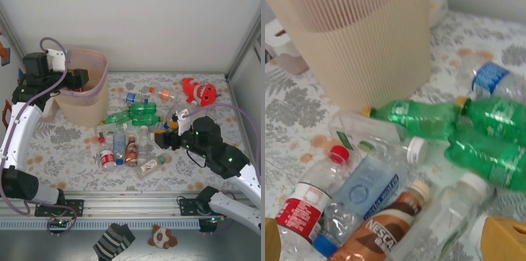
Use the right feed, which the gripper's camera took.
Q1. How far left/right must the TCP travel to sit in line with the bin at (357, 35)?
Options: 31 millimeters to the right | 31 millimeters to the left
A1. 31 millimeters to the left

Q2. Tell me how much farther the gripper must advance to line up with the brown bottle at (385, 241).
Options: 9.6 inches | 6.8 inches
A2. 6.8 inches

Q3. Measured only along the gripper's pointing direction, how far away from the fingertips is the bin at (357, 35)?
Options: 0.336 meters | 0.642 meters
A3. 0.336 meters

